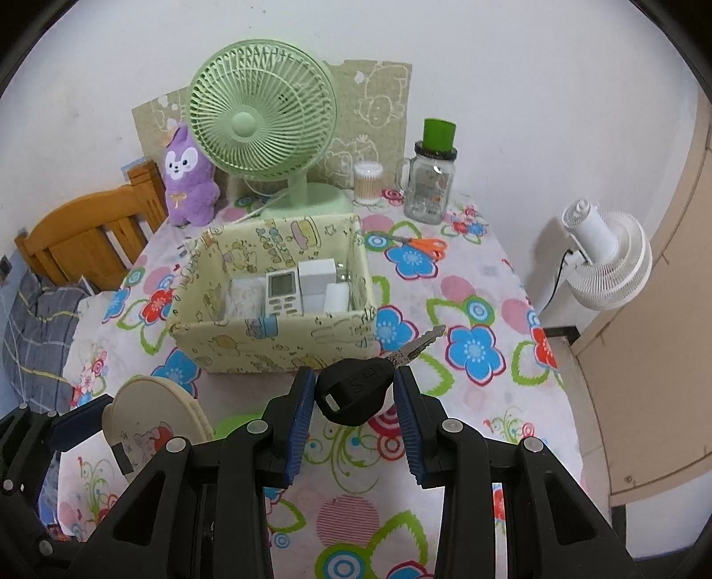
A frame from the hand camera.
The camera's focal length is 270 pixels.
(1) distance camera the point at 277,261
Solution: 349 mm
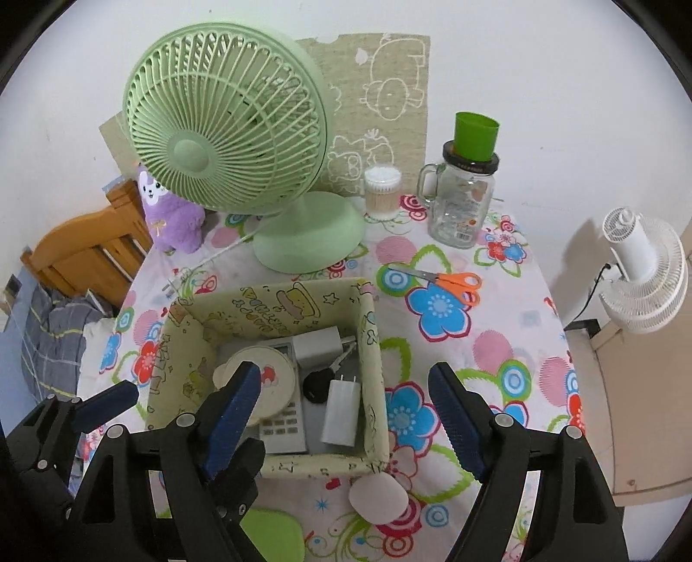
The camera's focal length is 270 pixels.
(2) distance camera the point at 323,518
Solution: 190 mm
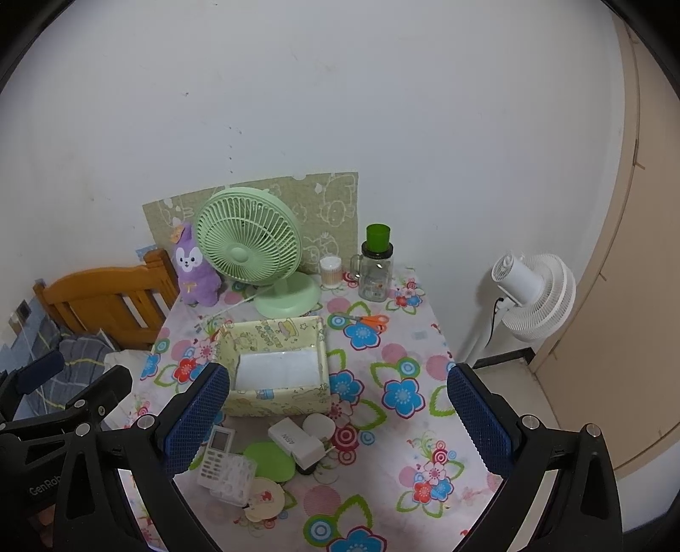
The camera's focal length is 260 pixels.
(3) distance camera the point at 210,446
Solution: 354 mm
